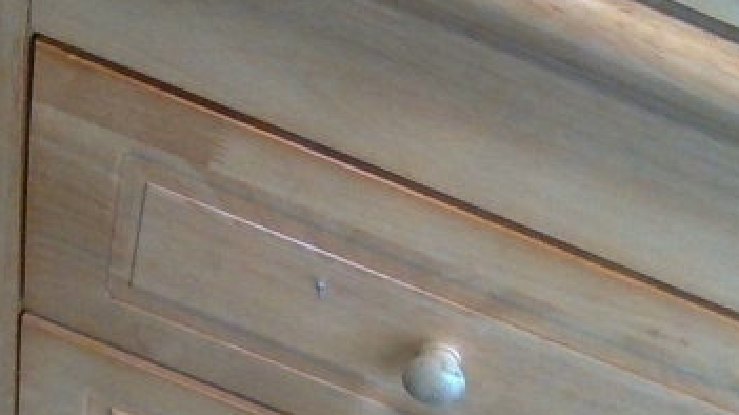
> Quick check: the knob located at (x=434, y=378) wider than 5 cm?
A: No B: Yes
A
